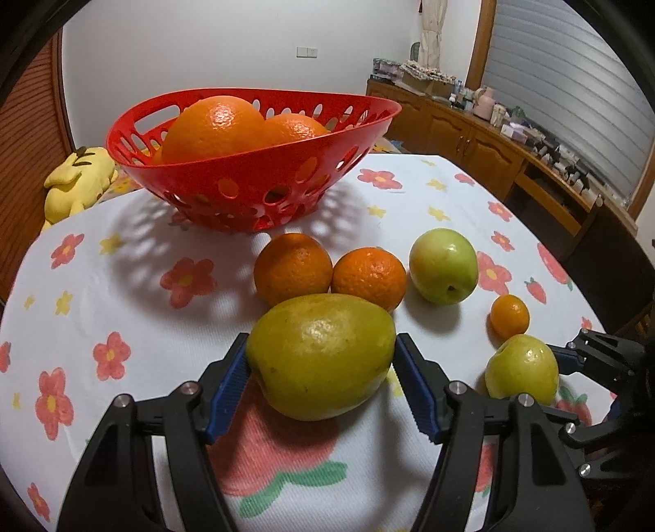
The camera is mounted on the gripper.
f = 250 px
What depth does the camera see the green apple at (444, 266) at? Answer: 5.5 in.
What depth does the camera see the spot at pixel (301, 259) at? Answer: 5.2 in.
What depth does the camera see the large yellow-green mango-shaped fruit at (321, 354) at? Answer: 3.3 in.
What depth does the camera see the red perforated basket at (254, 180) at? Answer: 4.7 in.
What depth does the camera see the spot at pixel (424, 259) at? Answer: 5.9 in.
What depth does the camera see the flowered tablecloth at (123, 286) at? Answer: 5.8 in.
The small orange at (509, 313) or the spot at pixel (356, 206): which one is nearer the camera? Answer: The small orange at (509, 313).
